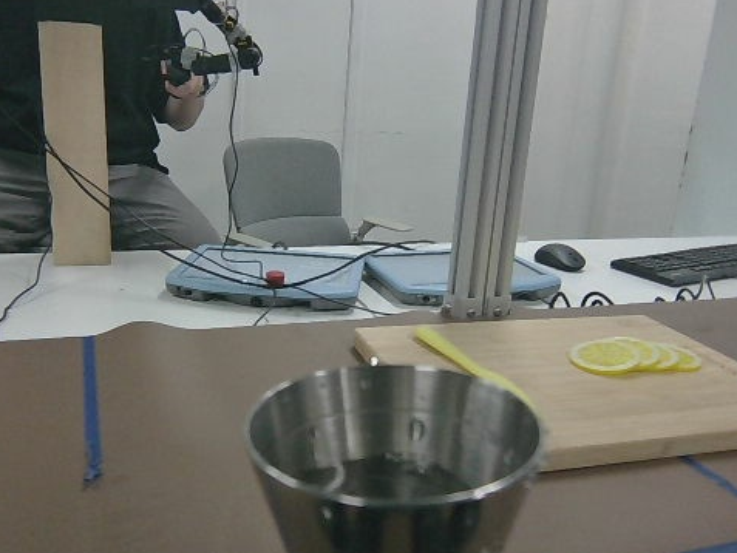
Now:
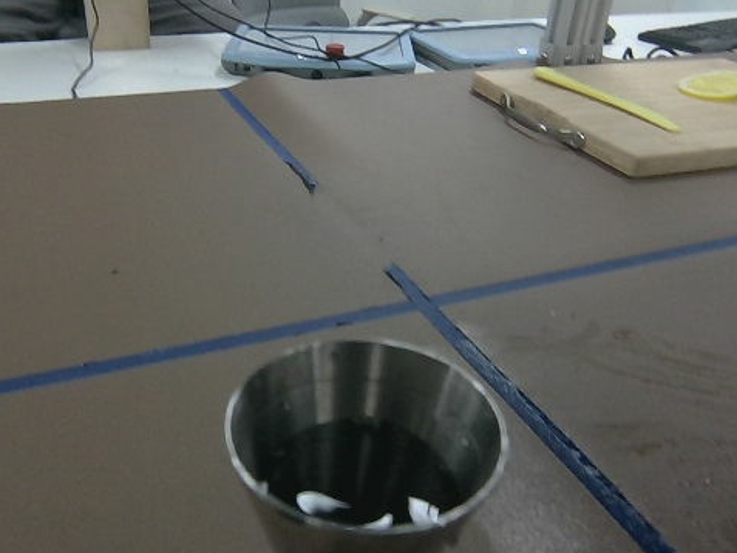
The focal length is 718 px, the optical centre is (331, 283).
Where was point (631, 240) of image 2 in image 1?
hidden
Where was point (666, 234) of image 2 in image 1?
hidden
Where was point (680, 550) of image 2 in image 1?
out of view
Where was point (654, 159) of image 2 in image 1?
hidden
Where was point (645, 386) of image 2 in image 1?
out of view
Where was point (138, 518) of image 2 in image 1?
out of view
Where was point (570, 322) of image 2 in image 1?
out of view
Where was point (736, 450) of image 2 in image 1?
out of view
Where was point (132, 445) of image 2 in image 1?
out of view
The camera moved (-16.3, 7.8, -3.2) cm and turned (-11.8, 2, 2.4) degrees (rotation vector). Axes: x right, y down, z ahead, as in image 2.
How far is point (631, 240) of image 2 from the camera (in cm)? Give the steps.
In image 1: hidden, so can't triangulate
Depth by eye ≈ 47.5 cm
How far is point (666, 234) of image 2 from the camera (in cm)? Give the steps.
In image 1: hidden, so can't triangulate
Depth by eye ≈ 48.7 cm
